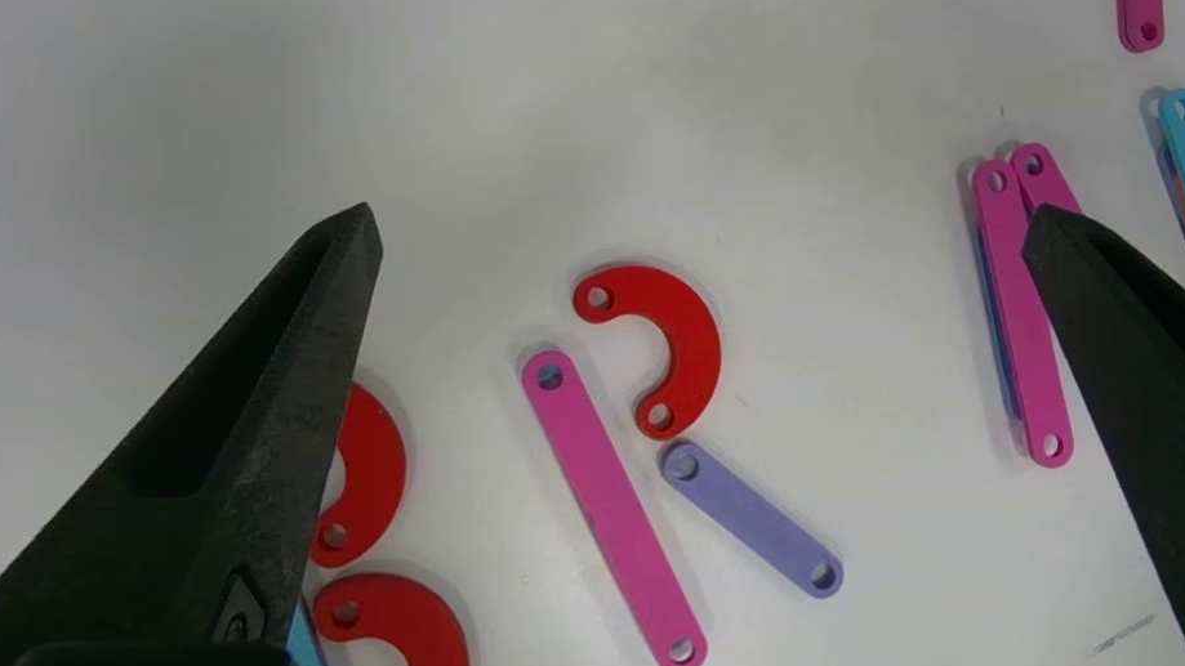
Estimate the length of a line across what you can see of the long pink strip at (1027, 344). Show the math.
True size ~ 13.1 cm
Edges: (990, 160), (1053, 467)
Size in pixels = sqrt((1053 - 990)**2 + (467 - 160)**2) = 313 px
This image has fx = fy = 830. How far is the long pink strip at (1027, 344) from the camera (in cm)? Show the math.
Distance = focal length * true size / size in pixels = 830 * 13.1 / 313 = 34.7 cm
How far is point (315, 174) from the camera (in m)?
0.303
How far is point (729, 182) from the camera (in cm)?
33.4
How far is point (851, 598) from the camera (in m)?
0.332
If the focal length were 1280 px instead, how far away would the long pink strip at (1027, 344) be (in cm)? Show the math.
Distance = focal length * true size / size in pixels = 1280 * 13.1 / 313 = 53.6 cm
